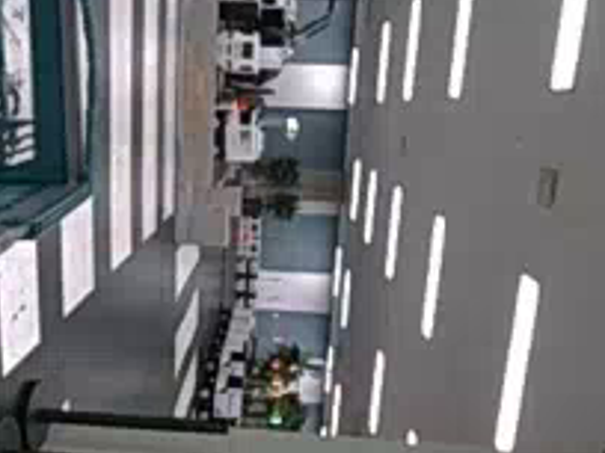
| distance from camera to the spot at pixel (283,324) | 11855 mm |
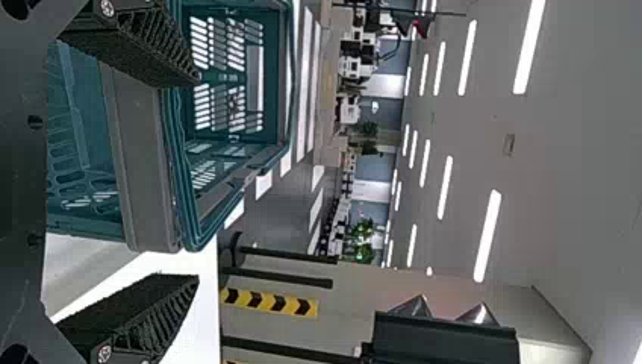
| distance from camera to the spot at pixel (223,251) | 2532 mm |
